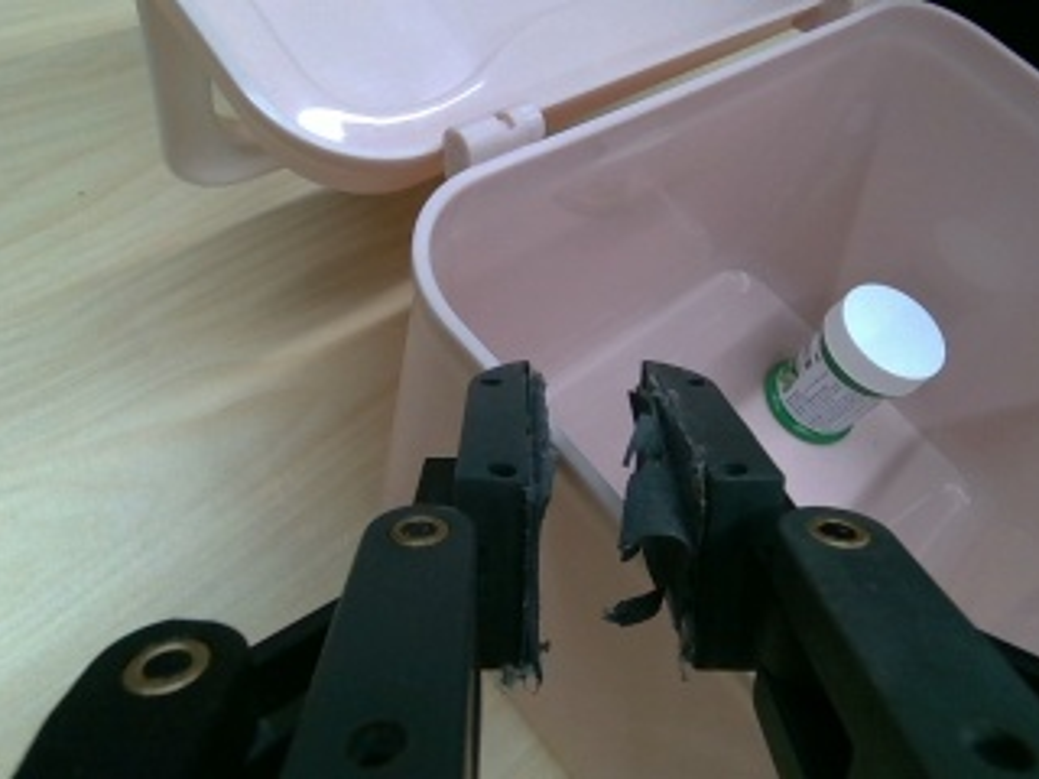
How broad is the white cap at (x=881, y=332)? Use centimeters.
around 3.8 centimeters
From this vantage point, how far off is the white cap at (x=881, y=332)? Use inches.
around 9.6 inches
